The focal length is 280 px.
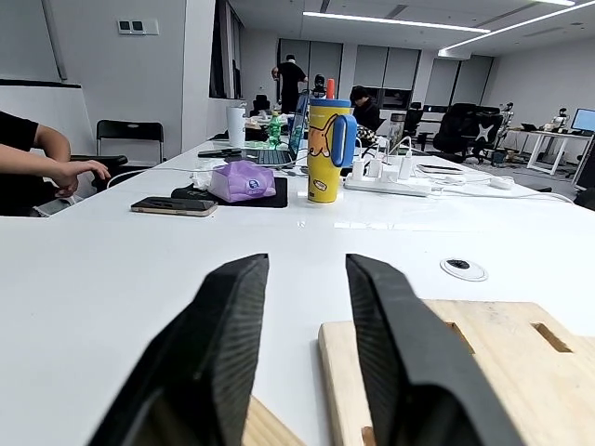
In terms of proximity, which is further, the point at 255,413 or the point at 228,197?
the point at 228,197

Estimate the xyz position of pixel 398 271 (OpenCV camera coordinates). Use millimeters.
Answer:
(27, 8, 80)

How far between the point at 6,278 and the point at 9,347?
5.16 inches

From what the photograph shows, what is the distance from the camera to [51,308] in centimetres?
26.7

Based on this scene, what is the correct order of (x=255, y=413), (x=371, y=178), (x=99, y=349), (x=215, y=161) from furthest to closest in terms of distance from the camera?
(x=215, y=161) > (x=371, y=178) > (x=99, y=349) > (x=255, y=413)

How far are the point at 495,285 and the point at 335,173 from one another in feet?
1.204

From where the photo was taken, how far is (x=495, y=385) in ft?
0.630

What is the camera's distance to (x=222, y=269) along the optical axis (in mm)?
78

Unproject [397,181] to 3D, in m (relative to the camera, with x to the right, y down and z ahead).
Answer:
(0.242, -0.159, 0.727)

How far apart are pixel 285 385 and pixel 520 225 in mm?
585

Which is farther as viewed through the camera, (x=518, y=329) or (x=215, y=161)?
(x=215, y=161)

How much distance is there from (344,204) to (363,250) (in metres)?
0.229

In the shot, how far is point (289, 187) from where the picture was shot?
0.744 m

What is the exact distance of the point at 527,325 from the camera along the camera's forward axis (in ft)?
0.822

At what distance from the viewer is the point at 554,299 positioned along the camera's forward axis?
330 mm

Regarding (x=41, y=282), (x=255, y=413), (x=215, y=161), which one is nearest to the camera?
(x=255, y=413)

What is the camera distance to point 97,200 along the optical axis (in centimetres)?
56.5

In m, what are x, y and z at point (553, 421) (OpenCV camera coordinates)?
(0.152, 0.109, 0.169)

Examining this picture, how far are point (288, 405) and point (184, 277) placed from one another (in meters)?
0.201

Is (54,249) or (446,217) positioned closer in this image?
(54,249)

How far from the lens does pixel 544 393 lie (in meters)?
0.187

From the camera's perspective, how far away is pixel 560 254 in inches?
17.63

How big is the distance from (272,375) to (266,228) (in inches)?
11.78
